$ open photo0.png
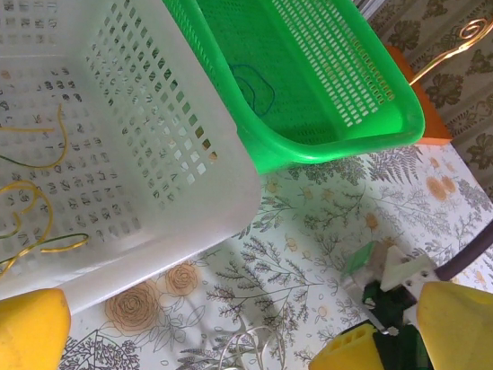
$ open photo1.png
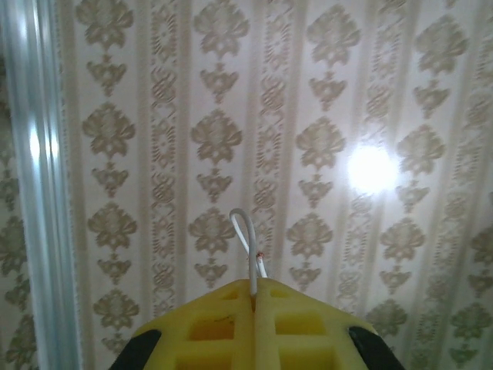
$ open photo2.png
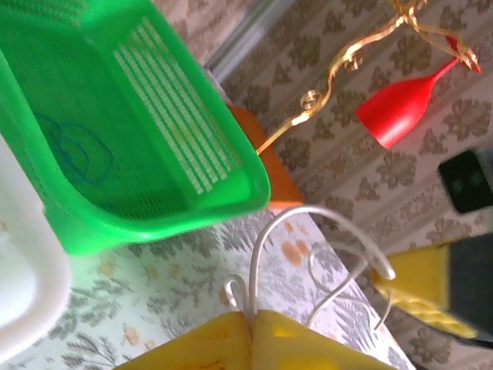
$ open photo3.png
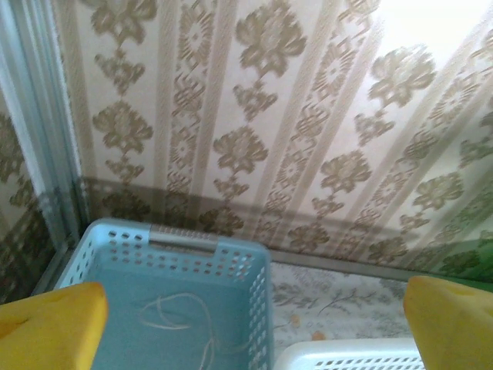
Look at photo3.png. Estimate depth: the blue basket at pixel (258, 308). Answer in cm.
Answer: 34.3
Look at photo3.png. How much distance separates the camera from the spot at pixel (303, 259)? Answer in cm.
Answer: 49.5
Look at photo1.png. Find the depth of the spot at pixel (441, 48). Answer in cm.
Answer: 38.3
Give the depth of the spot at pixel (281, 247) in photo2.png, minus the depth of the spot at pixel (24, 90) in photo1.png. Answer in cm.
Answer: 22.8
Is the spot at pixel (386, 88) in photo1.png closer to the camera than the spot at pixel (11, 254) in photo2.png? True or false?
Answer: False.
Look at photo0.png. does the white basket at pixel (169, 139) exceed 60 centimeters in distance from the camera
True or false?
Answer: False.
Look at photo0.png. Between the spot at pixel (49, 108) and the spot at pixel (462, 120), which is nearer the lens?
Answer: spot at pixel (49, 108)
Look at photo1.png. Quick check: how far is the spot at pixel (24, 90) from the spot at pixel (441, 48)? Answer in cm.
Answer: 51.6
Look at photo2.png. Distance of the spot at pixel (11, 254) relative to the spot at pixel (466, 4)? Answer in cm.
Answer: 69.4
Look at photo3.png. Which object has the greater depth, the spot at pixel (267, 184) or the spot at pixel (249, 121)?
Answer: spot at pixel (267, 184)
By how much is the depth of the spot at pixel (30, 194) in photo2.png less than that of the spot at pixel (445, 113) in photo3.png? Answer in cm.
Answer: 12.1
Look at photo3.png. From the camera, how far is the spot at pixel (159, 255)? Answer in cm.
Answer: 36.8
